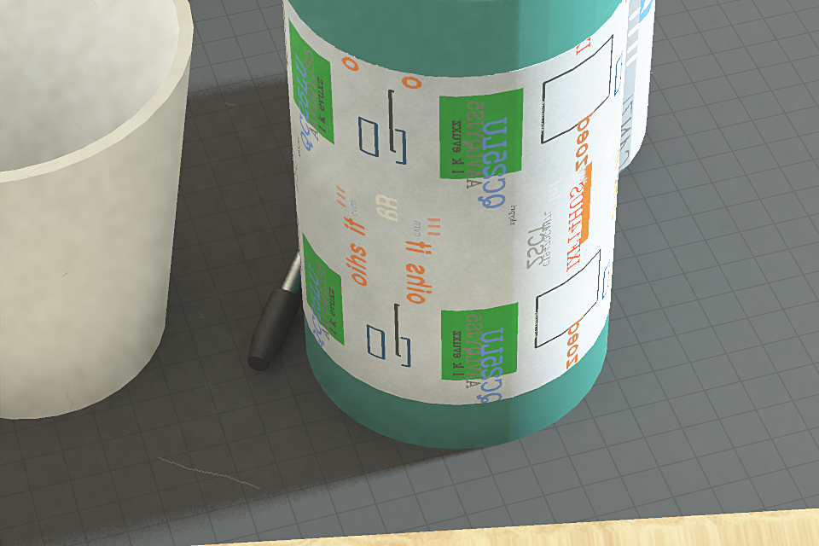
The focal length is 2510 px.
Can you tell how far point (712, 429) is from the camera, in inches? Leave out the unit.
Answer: 21.8
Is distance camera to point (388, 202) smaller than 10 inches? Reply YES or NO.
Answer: NO.
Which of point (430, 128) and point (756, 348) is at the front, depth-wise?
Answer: point (430, 128)
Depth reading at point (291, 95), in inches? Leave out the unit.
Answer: 20.1
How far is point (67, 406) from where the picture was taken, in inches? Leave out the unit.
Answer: 21.9
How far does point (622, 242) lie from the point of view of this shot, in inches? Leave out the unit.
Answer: 23.4
